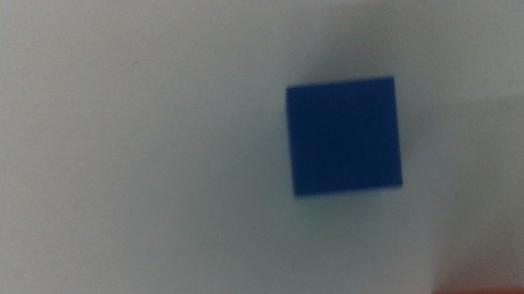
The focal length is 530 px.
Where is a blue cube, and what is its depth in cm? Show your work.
Location: (343, 127)
Opposite edges: (289, 141), (397, 131)
Size in the image = √((397 - 289)² + (141 - 131)²) = 108 px
Physical size ≈ 4.9 cm
Distance from the camera = focal length × physical size / size in the image = 530 × 4.9 / 108 = 24.0 cm
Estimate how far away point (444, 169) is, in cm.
27.7
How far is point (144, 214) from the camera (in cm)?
28.0
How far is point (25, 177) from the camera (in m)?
0.280
